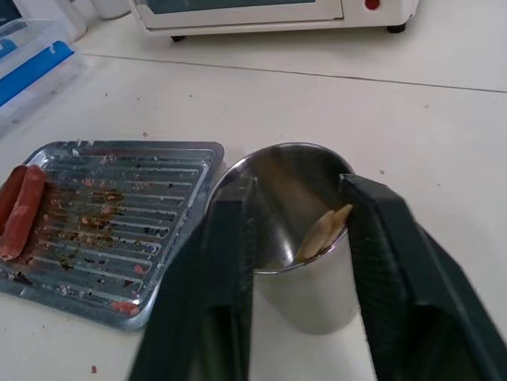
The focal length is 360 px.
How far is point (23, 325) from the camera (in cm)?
22.9
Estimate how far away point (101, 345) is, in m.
0.21
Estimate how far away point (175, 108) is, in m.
0.36
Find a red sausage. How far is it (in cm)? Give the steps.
Position in the image: (11, 244)
Edge pixels: (13, 210), (34, 218)
Size in pixels = √((34 − 13)² + (218 − 210)²) = 22 px
Physical size ≈ 1.7 cm
Depth = focal length × physical size ÷ size in pixels = 360 × 1.7 ÷ 22 = 27.8 cm
